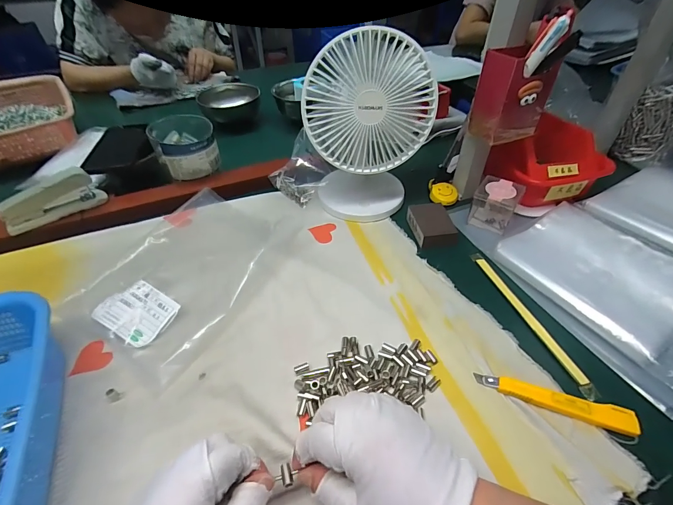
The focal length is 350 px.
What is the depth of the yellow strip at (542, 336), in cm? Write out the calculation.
Endpoints: (476, 253), (596, 399)
Physical size ≈ 21.2 cm
Size in the image = √((596 − 476)² + (399 − 253)²) = 189 px
Depth = focal length × physical size ÷ size in the image = 350 × 21.2 ÷ 189 = 39.3 cm
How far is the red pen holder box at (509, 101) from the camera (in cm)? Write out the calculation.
Endpoints: (526, 47), (488, 143)
Physical size ≈ 12.5 cm
Size in the image = √((526 − 488)² + (143 − 47)²) = 103 px
Depth = focal length × physical size ÷ size in the image = 350 × 12.5 ÷ 103 = 42.5 cm
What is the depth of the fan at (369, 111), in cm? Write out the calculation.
Endpoints: (369, 26), (369, 222)
Physical size ≈ 26.9 cm
Size in the image = 222 − 26 = 196 px
Depth = focal length × physical size ÷ size in the image = 350 × 26.9 ÷ 196 = 48.0 cm
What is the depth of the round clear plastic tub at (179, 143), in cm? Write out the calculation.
Endpoints: (152, 147), (218, 147)
Physical size ≈ 11.0 cm
Size in the image = 218 − 152 = 66 px
Depth = focal length × physical size ÷ size in the image = 350 × 11.0 ÷ 66 = 58.3 cm
